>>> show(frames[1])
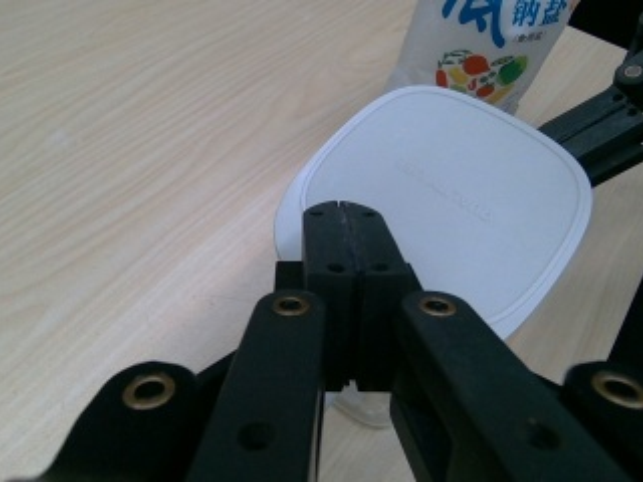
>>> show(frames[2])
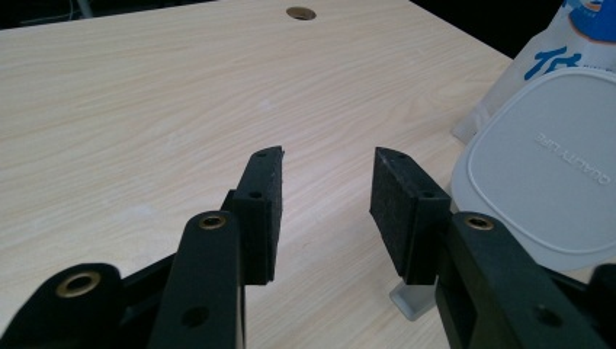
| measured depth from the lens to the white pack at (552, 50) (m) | 0.26 |
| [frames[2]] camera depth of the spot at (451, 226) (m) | 0.08 |
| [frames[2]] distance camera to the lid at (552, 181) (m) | 0.16 |
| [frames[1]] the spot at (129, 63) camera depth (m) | 0.34 |
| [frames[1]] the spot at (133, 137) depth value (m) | 0.29 |
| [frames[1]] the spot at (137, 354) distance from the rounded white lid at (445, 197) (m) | 0.17 |
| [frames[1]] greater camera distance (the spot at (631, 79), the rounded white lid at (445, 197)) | spot at (631, 79) |
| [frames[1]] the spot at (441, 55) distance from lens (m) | 0.25 |
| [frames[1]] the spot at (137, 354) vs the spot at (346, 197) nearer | spot at (346, 197) |
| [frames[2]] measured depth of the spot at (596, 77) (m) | 0.15 |
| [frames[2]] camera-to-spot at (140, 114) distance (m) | 0.32 |
